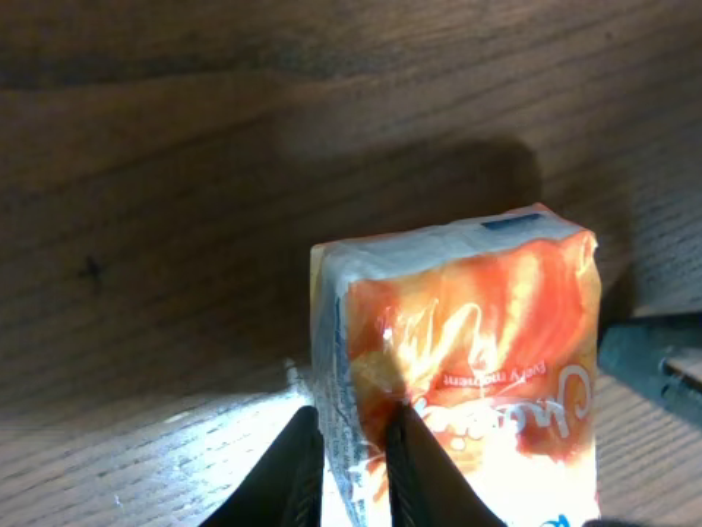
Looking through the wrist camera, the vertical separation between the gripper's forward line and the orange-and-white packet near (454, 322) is 26 millimetres up.
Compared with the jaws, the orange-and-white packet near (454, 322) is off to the right.
